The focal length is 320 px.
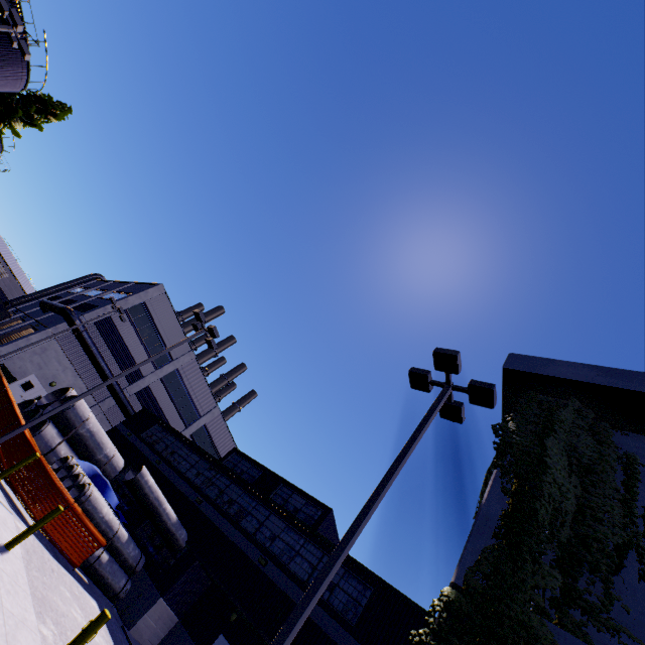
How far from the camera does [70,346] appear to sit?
2825 centimetres

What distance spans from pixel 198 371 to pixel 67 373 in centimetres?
1219

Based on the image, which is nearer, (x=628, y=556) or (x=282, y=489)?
(x=628, y=556)

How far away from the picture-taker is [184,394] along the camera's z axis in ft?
120

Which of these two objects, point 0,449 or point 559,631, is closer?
point 559,631

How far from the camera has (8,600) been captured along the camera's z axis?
6395mm

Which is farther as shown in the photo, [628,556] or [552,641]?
[628,556]

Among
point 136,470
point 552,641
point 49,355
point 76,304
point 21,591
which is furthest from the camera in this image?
point 76,304

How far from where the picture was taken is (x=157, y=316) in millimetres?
33469

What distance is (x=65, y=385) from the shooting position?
2828 cm

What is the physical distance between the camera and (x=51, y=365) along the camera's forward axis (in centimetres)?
2745

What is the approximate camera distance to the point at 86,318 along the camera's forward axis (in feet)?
94.3

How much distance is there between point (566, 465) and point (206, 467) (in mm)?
21475

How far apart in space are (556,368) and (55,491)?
17324 millimetres

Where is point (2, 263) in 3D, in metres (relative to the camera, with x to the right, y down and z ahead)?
(-57.36, -10.57, 57.81)

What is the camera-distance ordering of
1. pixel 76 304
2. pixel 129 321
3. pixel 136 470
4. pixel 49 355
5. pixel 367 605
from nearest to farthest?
1. pixel 367 605
2. pixel 136 470
3. pixel 49 355
4. pixel 129 321
5. pixel 76 304

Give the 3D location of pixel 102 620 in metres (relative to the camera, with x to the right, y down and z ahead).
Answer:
(-4.01, 5.43, 5.88)

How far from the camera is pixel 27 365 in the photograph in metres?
26.3

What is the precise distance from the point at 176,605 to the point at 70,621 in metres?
8.36

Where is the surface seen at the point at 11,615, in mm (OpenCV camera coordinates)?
(-5916, 5571, 6137)

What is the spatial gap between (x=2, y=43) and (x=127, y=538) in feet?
102

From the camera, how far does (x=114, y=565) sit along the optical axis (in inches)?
587

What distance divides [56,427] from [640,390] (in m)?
25.1
